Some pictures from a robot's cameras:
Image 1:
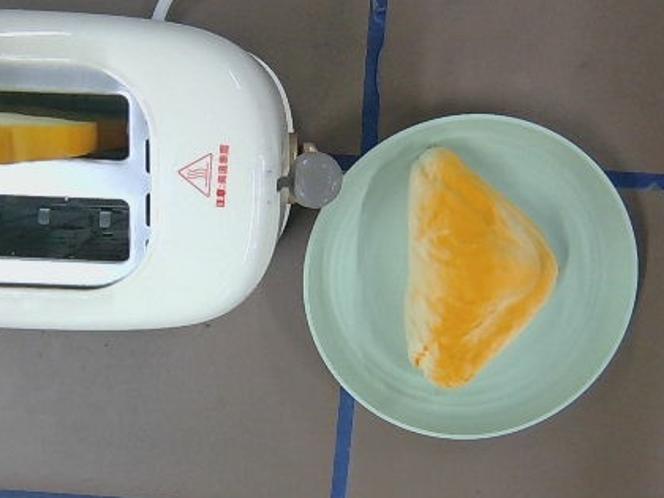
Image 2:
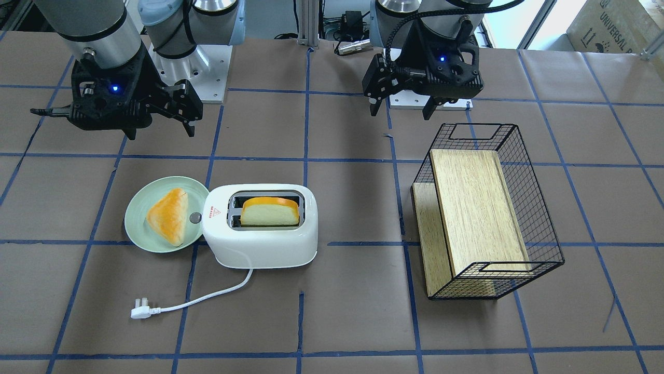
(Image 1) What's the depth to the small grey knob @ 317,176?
12.4 inches.
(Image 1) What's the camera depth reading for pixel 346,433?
18.9 inches.
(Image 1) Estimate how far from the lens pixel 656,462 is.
19.2 inches.
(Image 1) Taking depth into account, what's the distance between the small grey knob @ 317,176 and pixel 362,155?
5.4 inches.
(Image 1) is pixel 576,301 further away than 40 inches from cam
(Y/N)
N.
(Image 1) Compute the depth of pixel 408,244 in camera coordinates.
17.7 inches.
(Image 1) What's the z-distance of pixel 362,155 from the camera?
17.6 inches.
